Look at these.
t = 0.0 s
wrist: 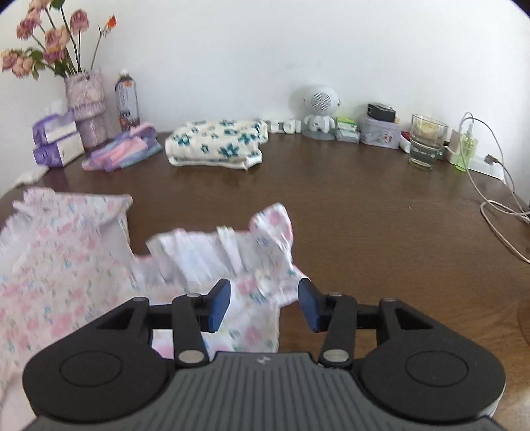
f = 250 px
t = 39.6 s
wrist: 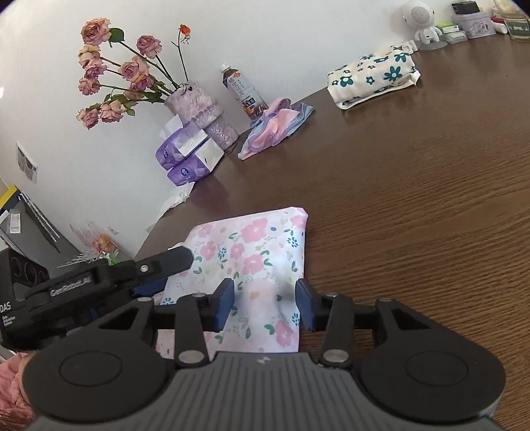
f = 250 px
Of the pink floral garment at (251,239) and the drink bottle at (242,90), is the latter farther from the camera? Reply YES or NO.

YES.

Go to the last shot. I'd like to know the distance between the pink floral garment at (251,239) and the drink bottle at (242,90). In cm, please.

56.6

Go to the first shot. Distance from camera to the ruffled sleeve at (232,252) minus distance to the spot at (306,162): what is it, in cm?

-24.6

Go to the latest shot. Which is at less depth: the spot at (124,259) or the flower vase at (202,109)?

flower vase at (202,109)

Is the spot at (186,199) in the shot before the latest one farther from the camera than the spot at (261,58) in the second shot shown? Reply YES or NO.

NO.

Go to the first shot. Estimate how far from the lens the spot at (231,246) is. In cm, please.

18.4

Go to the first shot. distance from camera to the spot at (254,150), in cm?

39.0

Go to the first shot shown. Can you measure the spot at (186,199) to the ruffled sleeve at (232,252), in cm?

17.1

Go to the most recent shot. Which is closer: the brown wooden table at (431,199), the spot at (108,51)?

brown wooden table at (431,199)

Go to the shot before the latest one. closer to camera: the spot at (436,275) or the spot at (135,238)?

spot at (436,275)

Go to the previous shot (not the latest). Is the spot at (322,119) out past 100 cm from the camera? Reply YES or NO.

NO.

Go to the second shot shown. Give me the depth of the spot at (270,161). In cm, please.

42.5

